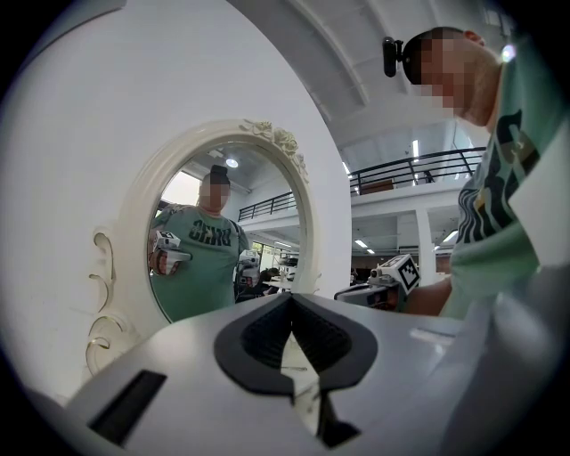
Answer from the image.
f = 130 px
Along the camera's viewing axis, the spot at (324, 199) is 63.9 centimetres out.
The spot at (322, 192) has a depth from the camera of 63.1 centimetres.
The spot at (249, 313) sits 7.2 centimetres from the camera.
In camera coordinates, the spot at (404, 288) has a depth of 20.3 centimetres.
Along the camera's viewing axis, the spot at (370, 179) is 304.4 centimetres out.
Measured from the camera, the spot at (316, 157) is 63.4 centimetres away.
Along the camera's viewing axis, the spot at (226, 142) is 29.0 centimetres out.
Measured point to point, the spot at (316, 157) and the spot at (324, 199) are 22.7 centimetres apart.
